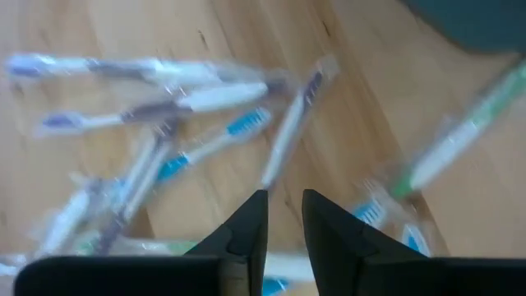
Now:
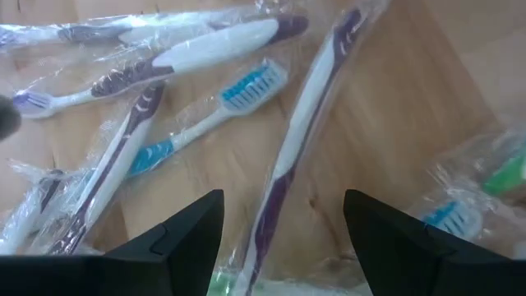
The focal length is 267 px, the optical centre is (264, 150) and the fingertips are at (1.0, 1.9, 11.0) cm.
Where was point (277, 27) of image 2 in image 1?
[266, 89]
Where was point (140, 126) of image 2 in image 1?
[164, 147]
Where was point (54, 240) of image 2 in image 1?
[100, 230]
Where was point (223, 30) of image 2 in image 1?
[229, 87]
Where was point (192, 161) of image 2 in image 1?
[202, 173]
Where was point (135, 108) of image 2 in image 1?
[159, 134]
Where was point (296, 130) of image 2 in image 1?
[277, 153]
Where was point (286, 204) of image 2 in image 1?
[269, 203]
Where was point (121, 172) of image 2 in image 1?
[150, 180]
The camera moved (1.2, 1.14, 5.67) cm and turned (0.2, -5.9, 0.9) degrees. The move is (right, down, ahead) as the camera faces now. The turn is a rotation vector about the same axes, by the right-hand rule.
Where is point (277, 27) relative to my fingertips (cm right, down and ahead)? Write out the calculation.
Match in image 1: (266, 89)
Lens distortion: small
Corrected for the turn = (266, 89) rotated by (-0.2, 5.9, -0.9) degrees = (293, 89)
Shift in y = 89 - 27 = 62 px
Pixels from centre = 89 - 150 = -61 px
Depth = (focal length * move down - pixels from centre * move ahead) / shift = (267 * 1.14 - (-61) * 5.67) / 62 = (304.38 - (-345.87)) / 62 = 650.25 / 62 = 10.5 cm
Right of the camera = (x - centre x) * depth / focal length = (277 - 264) * 10.5 / 267 = 0.5 cm
Down from the camera = (y - centre y) * depth / focal length = (27 - 150) * 10.5 / 267 = -4.8 cm
Offset = (right, down, depth) - fingertips = (0.5, -4.8, 10.5) - (1.0, 1.9, 11.0) = (-0.5, -6.7, -0.5) cm
Is that point where the fingertips would close? no
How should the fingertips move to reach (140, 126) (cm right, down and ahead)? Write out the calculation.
Match in image 1: (164, 147)
Lens distortion: small
Corrected for the turn = (164, 147) rotated by (-0.2, 5.9, -0.9) degrees = (194, 149)
Shift in x = 194 - 140 = 54 px
Pixels from centre = 194 - 264 = -70 px
Depth = (focal length * move right - pixels from centre * move ahead) / shift = (267 * 1.2 - (-70) * 5.67) / 54 = (320.4 - (-396.9)) / 54 = 717.3 / 54 = 13.3 cm
Right of the camera = (x - centre x) * depth / focal length = (140 - 264) * 13.3 / 267 = -6.2 cm
Down from the camera = (y - centre y) * depth / focal length = (126 - 150) * 13.3 / 267 = -1.2 cm
Offset = (right, down, depth) - fingertips = (-6.2, -1.2, 13.3) - (1.0, 1.9, 11.0) = (-7.2, -3.1, 2.3) cm
Is that point where the fingertips would close? no
